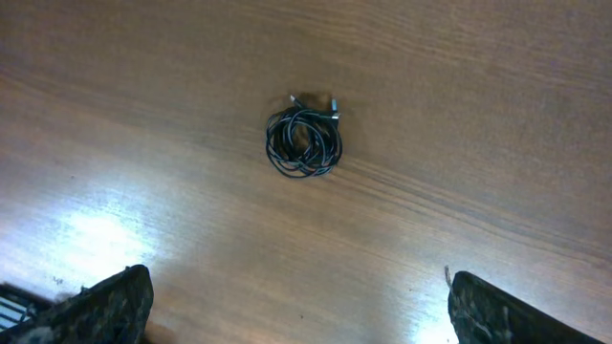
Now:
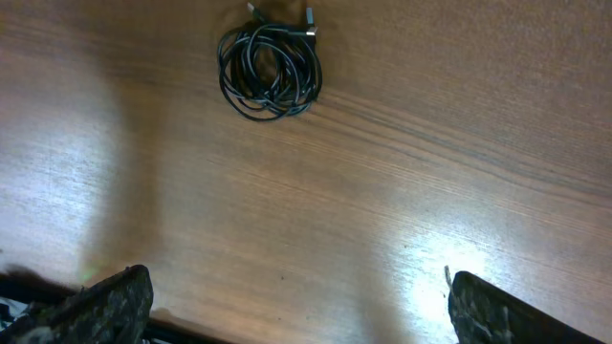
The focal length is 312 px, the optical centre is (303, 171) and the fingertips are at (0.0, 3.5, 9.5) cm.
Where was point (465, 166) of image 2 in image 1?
[456, 220]
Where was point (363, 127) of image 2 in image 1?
[374, 186]
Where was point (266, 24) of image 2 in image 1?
[303, 109]
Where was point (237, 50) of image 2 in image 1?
[280, 126]
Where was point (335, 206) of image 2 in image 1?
[350, 251]
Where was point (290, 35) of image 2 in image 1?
[320, 118]
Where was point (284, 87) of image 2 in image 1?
[313, 153]
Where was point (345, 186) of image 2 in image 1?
[358, 234]
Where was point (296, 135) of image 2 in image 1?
[321, 190]
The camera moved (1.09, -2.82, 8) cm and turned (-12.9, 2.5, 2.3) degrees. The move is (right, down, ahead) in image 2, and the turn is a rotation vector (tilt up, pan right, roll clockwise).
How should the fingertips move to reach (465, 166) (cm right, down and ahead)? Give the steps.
Same point in image 1: (456, 220)
Lens distortion: small
With the camera's turn undone = (456, 220) rotated by (12.9, -2.5, -2.3) degrees = (439, 143)
Parallax in x = 439 − 465 = -26 px
Pixels from centre = 439 − 303 = 136 px
Depth = (focal length × move right − pixels from centre × move ahead) ÷ parallax = (312 × 1.09 − 136 × 8) ÷ (-26) = (340.08 − 1088) ÷ (-26) = -747.92 ÷ (-26) = 28.8 cm
Right of the camera ≈ 15.1 cm
Down from the camera ≈ -0.4 cm
Offset = (right, down, depth) − fingertips = (15.1, -0.4, 28.8) − (0.0, 3.5, 9.5) = (15.1, -3.9, 19.3) cm
Between the fingers? no
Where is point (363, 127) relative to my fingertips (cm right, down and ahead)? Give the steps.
Same point in image 1: (374, 186)
Lens distortion: small
With the camera's turn undone = (374, 186) rotated by (12.9, -2.5, -2.3) degrees = (360, 113)
Parallax in y = 113 − 127 = -14 px
Pixels from centre = 113 − 171 = -58 px
Depth = (focal length × move down − pixels from centre × move ahead) ÷ parallax = (312 × (-2.82) − (-58) × 8) ÷ (-14) = (-879.84 − (-464)) ÷ (-14) = -415.84 ÷ (-14) = 29.7 cm
Right of the camera = (x − centre x) × depth ÷ focal length = (363 − 303) × 29.7 ÷ 312 = 5.7 cm
Down from the camera = (y − centre y) × depth ÷ focal length = (127 − 171) × 29.7 ÷ 312 = -4.2 cm
Offset = (right, down, depth) − fingertips = (5.7, -4.2, 29.7) − (0.0, 3.5, 9.5) = (5.7, -7.7, 20.2) cm
Between the fingers? no
